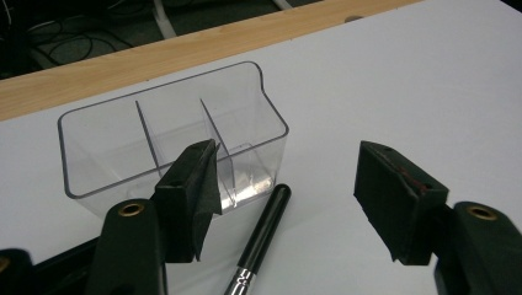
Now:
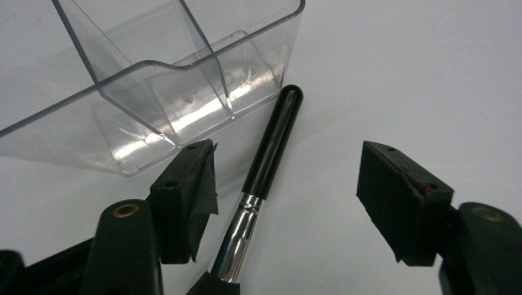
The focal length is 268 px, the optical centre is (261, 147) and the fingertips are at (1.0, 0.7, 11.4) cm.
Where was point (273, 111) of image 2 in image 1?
[268, 202]
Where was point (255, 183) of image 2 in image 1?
[249, 258]
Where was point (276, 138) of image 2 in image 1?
[268, 222]
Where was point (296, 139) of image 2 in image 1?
[284, 228]
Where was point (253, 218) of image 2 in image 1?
[244, 291]
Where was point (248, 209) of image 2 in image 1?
[241, 281]
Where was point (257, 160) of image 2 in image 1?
[252, 239]
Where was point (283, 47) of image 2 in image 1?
[276, 157]
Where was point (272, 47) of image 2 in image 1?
[269, 156]
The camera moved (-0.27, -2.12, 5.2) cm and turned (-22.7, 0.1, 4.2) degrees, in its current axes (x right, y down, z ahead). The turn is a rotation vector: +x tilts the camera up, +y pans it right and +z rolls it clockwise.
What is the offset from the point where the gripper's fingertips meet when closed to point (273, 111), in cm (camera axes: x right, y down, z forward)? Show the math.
Same point in image 1: (268, 202)
Lens distortion: small
With the camera's turn undone = (268, 202) rotated by (22.7, -0.1, -4.2) degrees = (268, 94)
Shift in y = 94 − 111 = -17 px
Pixels from centre = 94 − 147 = -53 px
Depth = (focal length × move down − pixels from centre × move ahead) ÷ shift = (268 × (-2.12) − (-53) × 5.2) ÷ (-17) = (-568.16 − (-275.6)) ÷ (-17) = -292.56 ÷ (-17) = 17.2 cm
Right of the camera = (x − centre x) × depth ÷ focal length = (273 − 261) × 17.2 ÷ 268 = 0.8 cm
Down from the camera = (y − centre y) × depth ÷ focal length = (111 − 147) × 17.2 ÷ 268 = -2.3 cm
From the fingertips = (right, down, depth) − fingertips = (0.8, -2.3, 17.2) − (1.0, 0.7, 11.4) = (-0.2, -3.0, 5.8) cm
Would closing now pinch that exact spot? no
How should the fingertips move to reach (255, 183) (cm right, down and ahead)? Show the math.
Same point in image 1: (249, 258)
Lens distortion: small
With the camera's turn undone = (249, 258) rotated by (22.7, -0.1, -4.2) degrees = (253, 147)
Shift in y = 147 − 183 = -36 px
Pixels from centre = 147 − 147 = 0 px
Depth = (focal length × move down − pixels from centre × move ahead) ÷ shift = (268 × (-2.12) − 0 × 5.2) ÷ (-36) = (-568.16 − 0) ÷ (-36) = -568.16 ÷ (-36) = 15.8 cm
Right of the camera = (x − centre x) × depth ÷ focal length = (255 − 261) × 15.8 ÷ 268 = -0.4 cm
Down from the camera = (y − centre y) × depth ÷ focal length = (183 − 147) × 15.8 ÷ 268 = 2.1 cm
From the fingertips = (right, down, depth) − fingertips = (-0.4, 2.1, 15.8) − (1.0, 0.7, 11.4) = (-1.4, 1.4, 4.4) cm
Would closing now pinch that exact spot? no
